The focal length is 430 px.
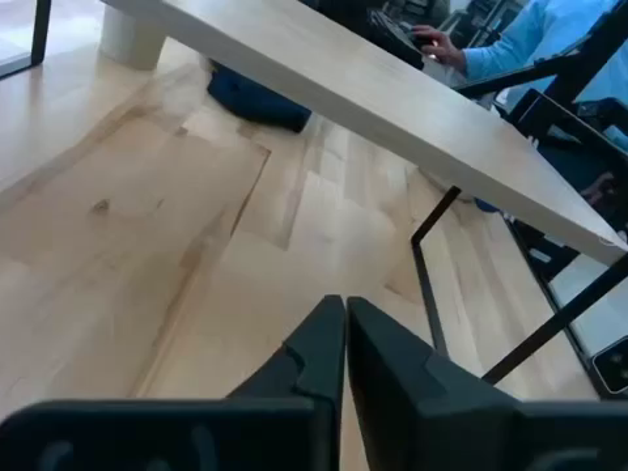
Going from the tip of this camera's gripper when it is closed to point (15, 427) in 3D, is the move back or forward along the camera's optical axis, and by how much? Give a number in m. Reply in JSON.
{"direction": "back", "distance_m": 0.075}

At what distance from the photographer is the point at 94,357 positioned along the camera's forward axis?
19.7 centimetres

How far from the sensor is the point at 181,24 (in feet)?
0.639

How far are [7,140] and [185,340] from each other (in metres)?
0.188

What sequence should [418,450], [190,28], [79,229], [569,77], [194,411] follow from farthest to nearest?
[569,77] → [79,229] → [190,28] → [418,450] → [194,411]

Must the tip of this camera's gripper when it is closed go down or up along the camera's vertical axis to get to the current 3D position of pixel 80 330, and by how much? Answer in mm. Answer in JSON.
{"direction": "down", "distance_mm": 26}

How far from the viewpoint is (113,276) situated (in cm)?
23.6

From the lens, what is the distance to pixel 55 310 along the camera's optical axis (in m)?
0.204

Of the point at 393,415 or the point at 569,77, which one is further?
the point at 569,77

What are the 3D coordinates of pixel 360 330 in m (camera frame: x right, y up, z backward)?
(0.009, -0.019, -0.086)

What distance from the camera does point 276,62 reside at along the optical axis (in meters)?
0.202

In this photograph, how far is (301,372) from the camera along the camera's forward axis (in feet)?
0.215

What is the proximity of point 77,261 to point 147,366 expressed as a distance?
75mm

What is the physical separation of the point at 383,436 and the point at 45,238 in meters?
0.230

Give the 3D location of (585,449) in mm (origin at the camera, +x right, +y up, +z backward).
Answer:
(23, -18, -35)

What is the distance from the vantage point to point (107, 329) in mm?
211

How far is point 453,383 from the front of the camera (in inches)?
2.47

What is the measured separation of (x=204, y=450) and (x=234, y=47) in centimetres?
19.8

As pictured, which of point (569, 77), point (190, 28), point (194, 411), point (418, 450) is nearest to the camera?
point (194, 411)

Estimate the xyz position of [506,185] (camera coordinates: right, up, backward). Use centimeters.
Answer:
(10.5, 2.7, -23.1)

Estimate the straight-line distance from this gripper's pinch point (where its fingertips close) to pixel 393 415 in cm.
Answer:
4.3

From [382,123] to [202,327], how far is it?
0.149 m

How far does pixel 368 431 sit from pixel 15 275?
203 millimetres

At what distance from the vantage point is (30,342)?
0.187 metres

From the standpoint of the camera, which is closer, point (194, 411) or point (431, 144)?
point (194, 411)

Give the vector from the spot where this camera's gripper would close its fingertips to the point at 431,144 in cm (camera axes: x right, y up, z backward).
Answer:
(5.2, 6.7, -11.1)
